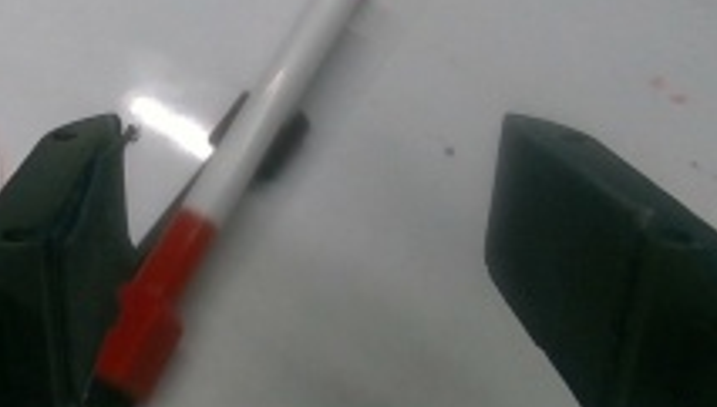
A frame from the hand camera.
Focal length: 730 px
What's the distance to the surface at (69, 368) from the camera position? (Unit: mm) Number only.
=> 76
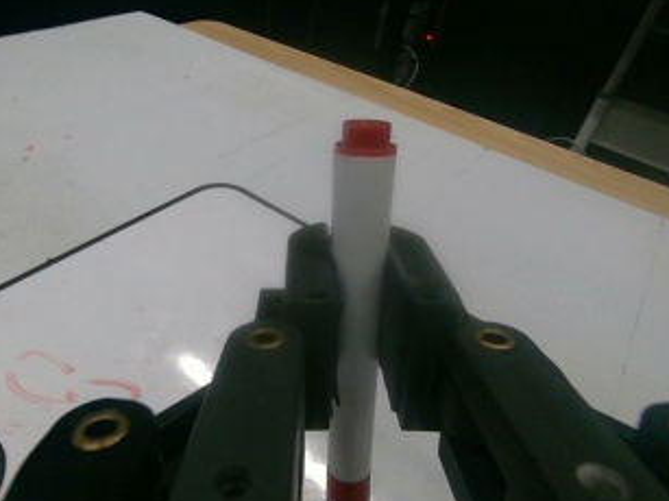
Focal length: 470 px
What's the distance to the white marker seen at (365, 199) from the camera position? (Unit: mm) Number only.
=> 88
